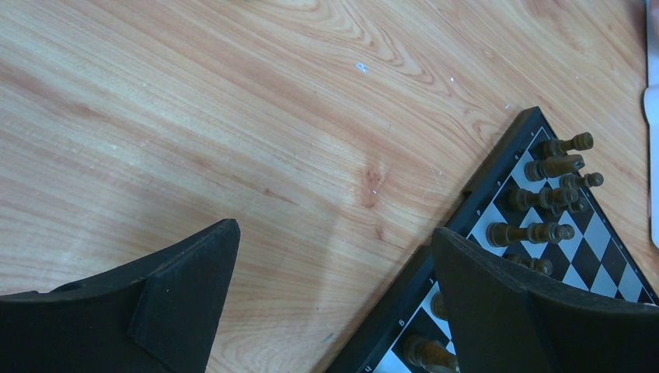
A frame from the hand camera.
How far is the dark brown chessmen @ (537, 231) to the point at (117, 289), in centimetres?

roughly 23.9 cm

i need the depth for the point at (430, 341)
Use centimetres.

roughly 18.3 cm

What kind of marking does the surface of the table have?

It has a streaky wood grain with a few darker knots.

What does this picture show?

It shows a robot gripper's black fingers over a wooden table beside a chessboard with brown pieces on it.

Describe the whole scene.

A chessboard with a dark raised frame sits on a light wooden table, with several brown chess pieces standing on it. Two black gripper fingers reach in from the bottom of the view. Part of a white object shows at the right edge, and much of the table is bare.

The point at (502, 109) — depth, in centimetres?

roughly 28.3 cm

